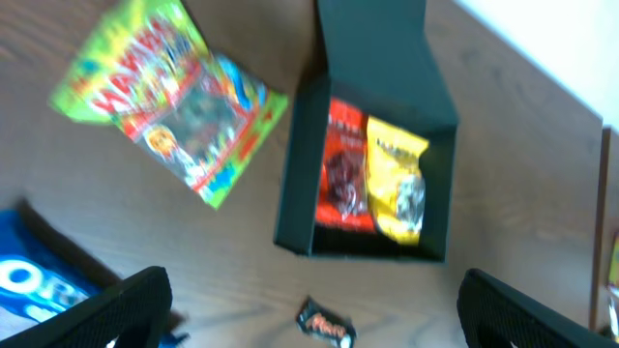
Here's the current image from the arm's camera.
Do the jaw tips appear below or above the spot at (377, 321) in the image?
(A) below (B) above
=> B
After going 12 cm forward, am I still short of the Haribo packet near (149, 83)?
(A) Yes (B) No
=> A
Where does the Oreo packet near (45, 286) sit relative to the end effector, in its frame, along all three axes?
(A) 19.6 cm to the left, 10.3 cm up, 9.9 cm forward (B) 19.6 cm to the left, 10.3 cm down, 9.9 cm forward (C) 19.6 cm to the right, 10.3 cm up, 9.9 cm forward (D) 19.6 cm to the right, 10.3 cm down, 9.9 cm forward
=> B
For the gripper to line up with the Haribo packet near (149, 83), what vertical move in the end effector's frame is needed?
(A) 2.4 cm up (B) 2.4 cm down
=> A
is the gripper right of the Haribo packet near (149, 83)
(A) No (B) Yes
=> B
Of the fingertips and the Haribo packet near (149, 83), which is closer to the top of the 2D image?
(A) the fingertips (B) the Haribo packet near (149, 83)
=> B
